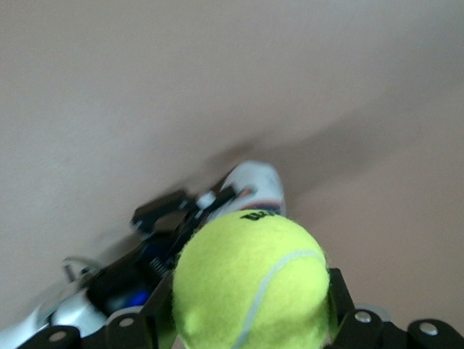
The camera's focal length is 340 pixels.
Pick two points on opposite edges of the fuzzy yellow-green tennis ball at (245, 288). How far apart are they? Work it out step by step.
Physical size ≈ 6.2 cm
Edges: (172, 288), (328, 288)
Apparent size = 328 − 172 = 156 px
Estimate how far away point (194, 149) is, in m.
0.441
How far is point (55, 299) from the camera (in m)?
0.317
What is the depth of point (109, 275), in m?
0.318
